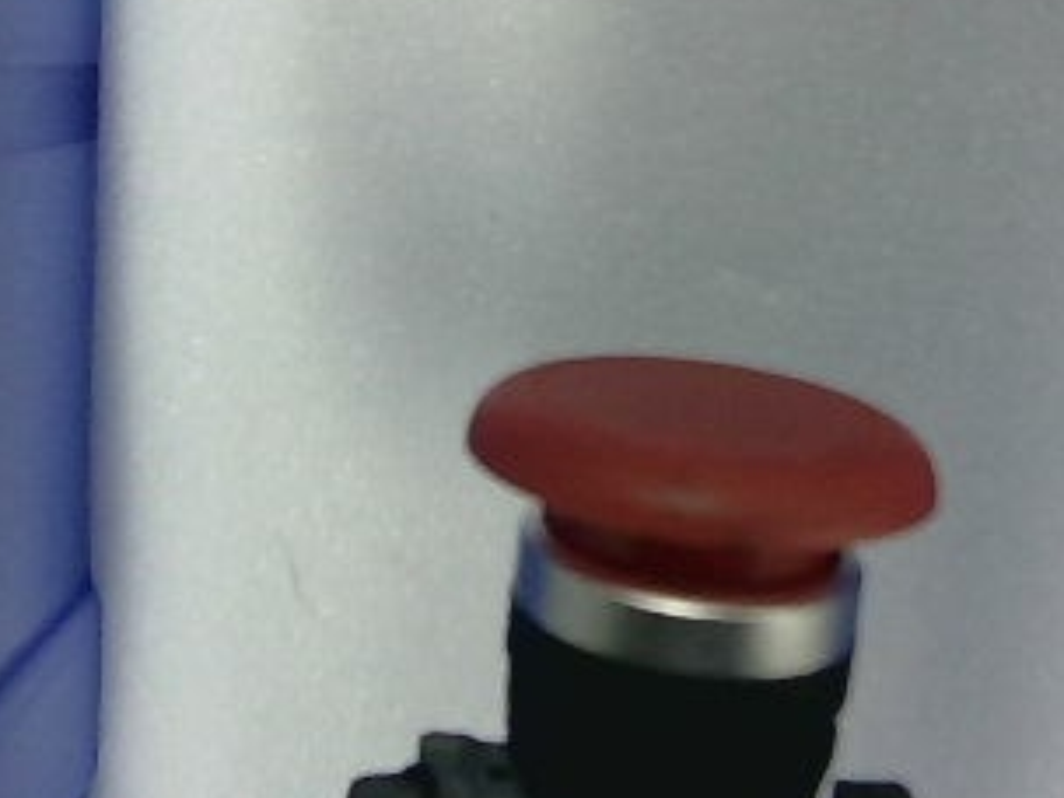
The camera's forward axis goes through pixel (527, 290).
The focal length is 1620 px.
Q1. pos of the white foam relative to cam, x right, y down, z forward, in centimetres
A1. (-0.1, -3.6, 24.5)

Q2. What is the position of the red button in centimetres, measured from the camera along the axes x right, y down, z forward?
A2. (1.3, 1.5, 13.5)

